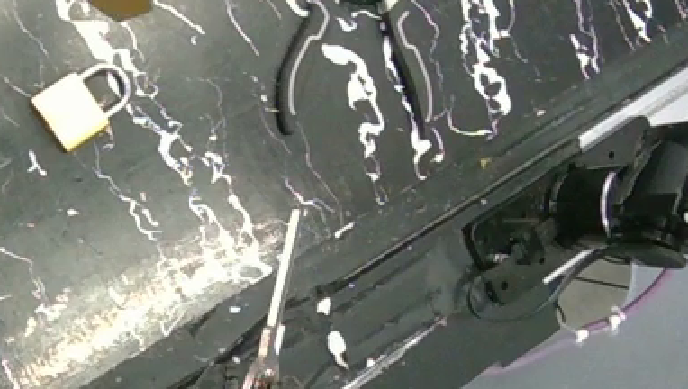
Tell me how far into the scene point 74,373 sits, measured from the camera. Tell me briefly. 17.9 inches or so.
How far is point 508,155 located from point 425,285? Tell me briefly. 4.8 inches or so.
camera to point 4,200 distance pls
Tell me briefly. 17.4 inches from the camera.
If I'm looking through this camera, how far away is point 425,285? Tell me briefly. Around 22.9 inches.
